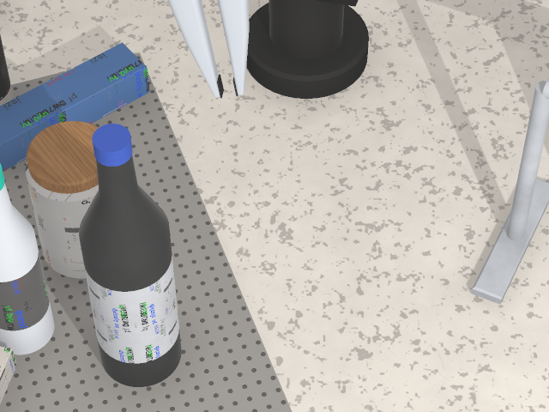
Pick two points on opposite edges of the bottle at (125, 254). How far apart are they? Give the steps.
Physical span ≈ 7.4 cm
Opposite edges: (83, 259), (171, 250)
Apparent span = √((171 − 83)² + (259 − 250)²) = 88 px
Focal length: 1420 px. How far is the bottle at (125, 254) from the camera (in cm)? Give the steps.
Distance = focal length × physical span ÷ apparent span = 1420 × 7.4 ÷ 88 = 119.4 cm
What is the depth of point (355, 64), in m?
1.539
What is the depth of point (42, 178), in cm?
128.8
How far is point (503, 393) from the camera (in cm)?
131.1
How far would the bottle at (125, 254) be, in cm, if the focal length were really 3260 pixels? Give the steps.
Distance = focal length × physical span ÷ apparent span = 3260 × 7.4 ÷ 88 = 274.1 cm
